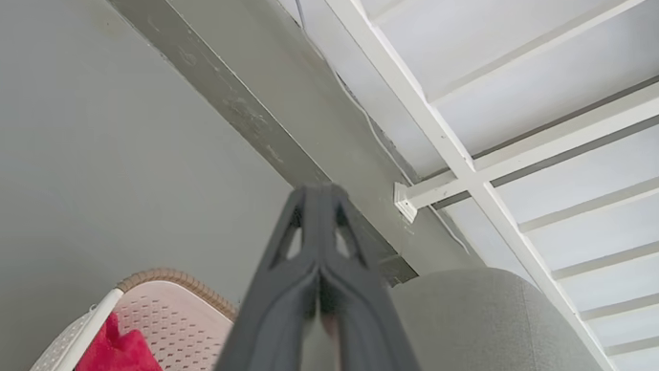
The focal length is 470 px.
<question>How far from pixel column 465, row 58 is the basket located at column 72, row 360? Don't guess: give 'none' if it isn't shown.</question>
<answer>98.4 cm.</answer>
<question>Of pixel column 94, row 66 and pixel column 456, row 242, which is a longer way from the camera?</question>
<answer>Pixel column 456, row 242.</answer>
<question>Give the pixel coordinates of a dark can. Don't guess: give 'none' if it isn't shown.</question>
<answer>none</answer>
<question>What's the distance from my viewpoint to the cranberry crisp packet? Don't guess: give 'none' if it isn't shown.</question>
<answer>none</answer>
